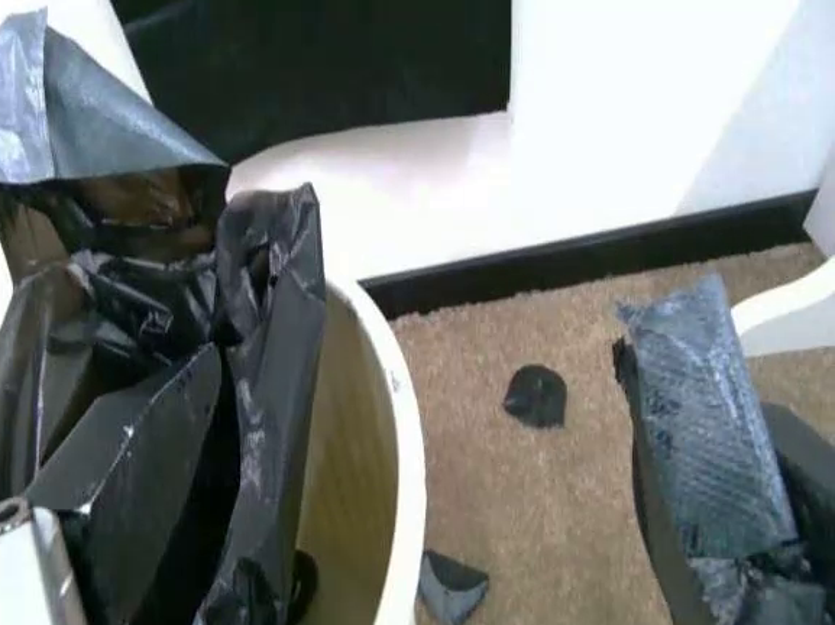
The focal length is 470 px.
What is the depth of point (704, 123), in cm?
45.8
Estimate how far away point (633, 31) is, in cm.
40.2
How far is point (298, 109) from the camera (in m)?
0.41
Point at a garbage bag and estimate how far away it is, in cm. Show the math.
Pixel: (253, 75)
Opposite edges: (145, 81), (508, 81)
Size in pixels = 508 - 145 = 363 px
True size ~ 30.3 cm
Distance = focal length * true size / size in pixels = 470 * 30.3 / 363 = 39.2 cm
